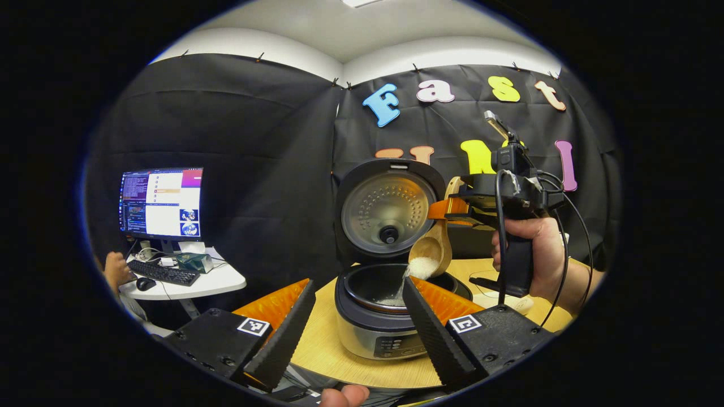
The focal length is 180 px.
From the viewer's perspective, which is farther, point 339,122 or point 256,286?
point 339,122

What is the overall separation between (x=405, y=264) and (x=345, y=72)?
1.930m

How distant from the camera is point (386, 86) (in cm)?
87.1

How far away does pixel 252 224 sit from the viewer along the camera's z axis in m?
0.690

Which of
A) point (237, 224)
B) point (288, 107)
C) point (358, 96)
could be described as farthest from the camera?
point (358, 96)

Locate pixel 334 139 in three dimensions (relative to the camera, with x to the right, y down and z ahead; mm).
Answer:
(-162, -453, 1010)

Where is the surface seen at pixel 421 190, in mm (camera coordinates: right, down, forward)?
(108, -31, 307)

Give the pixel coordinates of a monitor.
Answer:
(162,203)

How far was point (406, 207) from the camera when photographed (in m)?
0.331

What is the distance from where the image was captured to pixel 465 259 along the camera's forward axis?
2.341 ft

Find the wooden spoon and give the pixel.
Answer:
[431,253]

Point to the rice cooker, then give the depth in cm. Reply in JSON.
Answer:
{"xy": [379, 323], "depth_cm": 17.5}

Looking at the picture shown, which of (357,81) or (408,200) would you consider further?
(357,81)

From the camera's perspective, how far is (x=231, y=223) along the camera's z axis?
621 millimetres

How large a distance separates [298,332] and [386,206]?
27.5 cm

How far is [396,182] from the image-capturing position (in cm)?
29.8

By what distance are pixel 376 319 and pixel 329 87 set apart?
1.317 m

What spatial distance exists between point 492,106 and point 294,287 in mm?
1065

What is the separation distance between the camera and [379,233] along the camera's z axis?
1.153ft

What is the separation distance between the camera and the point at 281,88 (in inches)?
27.41
